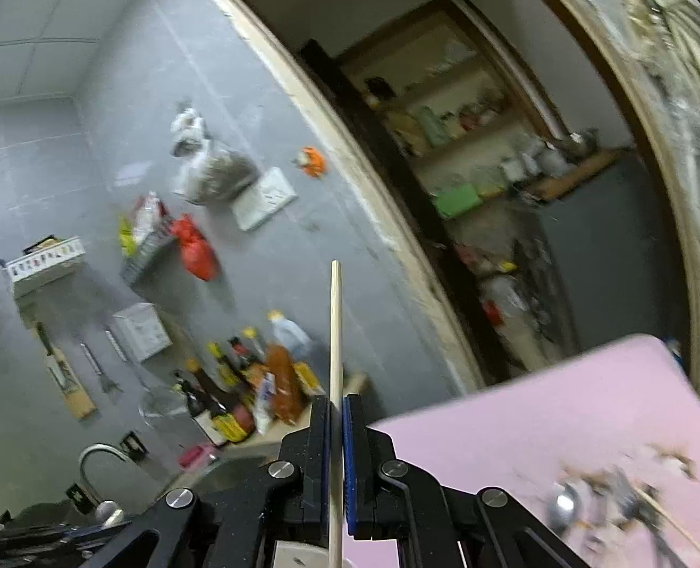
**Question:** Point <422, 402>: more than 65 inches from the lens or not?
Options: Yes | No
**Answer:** No

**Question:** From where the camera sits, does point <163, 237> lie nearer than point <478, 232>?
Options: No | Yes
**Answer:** Yes

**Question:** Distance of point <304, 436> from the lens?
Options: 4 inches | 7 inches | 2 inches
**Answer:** 4 inches

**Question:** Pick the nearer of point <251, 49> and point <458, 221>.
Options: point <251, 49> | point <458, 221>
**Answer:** point <251, 49>

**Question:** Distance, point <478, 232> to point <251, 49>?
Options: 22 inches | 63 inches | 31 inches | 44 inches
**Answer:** 63 inches

